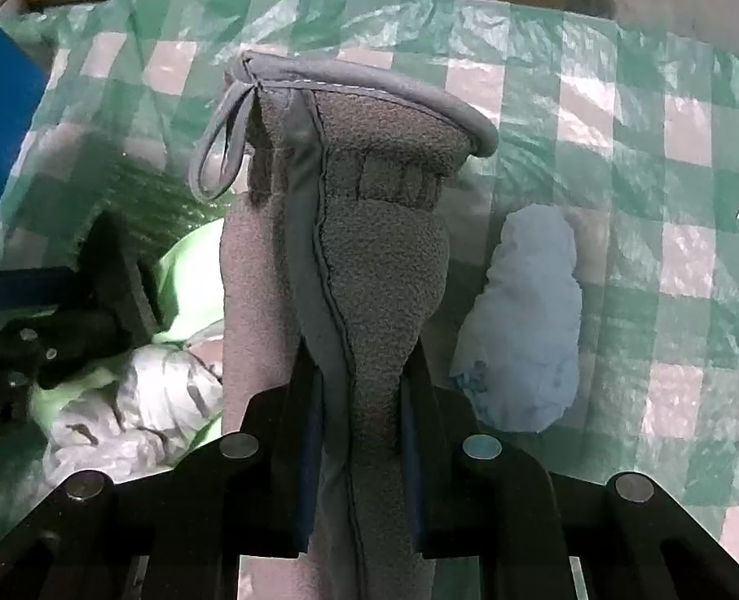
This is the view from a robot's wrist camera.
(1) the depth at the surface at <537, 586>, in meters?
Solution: Maybe 0.05 m.
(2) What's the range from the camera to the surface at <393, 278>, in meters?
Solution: Roughly 0.11 m from the viewpoint.
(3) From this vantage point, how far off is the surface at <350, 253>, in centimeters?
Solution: Approximately 11 cm.
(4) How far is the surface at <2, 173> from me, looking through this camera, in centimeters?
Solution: About 26 cm.
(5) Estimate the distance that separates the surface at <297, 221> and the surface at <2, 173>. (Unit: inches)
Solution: Looks like 11 in.
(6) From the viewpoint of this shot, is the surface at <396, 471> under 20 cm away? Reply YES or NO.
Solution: YES
